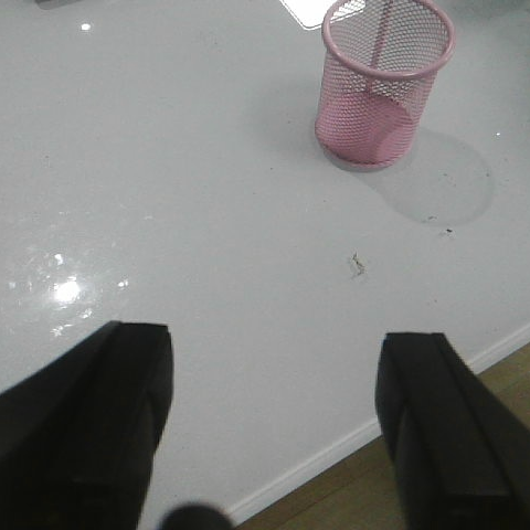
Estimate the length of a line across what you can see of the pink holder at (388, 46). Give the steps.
Physical size ≈ 7.6 cm
Opposite edges: (323, 78), (431, 86)
Size in the image = sqrt((431 - 323)^2 + (86 - 78)^2) = 108 px
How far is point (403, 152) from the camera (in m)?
0.438
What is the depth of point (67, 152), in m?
0.437
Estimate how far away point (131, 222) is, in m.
0.404
